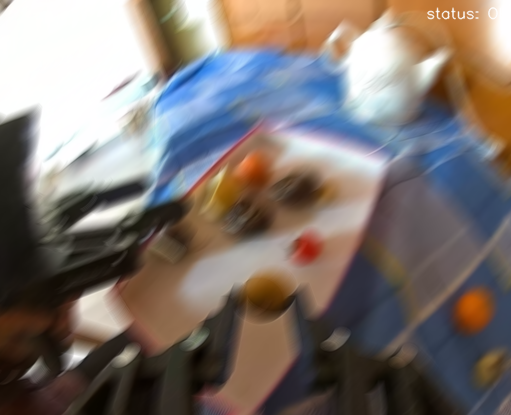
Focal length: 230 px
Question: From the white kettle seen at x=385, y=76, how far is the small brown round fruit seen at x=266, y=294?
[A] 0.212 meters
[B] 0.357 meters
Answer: B

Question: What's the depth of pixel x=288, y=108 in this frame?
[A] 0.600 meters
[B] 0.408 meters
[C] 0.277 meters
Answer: B

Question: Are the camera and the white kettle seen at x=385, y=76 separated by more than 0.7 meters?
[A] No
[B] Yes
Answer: A

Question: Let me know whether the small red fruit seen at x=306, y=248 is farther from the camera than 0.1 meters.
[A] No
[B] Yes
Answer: B

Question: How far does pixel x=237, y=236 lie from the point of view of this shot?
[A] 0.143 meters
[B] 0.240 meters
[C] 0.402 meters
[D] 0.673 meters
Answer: B

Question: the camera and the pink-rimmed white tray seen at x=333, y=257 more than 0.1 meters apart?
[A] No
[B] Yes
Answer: B

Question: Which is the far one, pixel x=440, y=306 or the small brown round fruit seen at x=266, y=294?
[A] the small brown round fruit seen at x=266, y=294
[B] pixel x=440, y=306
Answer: B

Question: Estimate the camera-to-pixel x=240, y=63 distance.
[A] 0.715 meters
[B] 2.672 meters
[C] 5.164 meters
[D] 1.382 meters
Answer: A

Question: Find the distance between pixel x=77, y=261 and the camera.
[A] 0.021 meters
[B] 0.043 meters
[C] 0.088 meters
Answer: C

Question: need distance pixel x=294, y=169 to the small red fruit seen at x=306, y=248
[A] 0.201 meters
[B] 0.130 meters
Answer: B

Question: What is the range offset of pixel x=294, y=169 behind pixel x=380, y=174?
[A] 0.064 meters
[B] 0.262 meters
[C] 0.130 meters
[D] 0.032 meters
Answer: A

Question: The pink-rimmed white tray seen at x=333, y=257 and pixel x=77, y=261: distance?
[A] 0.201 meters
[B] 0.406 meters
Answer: A

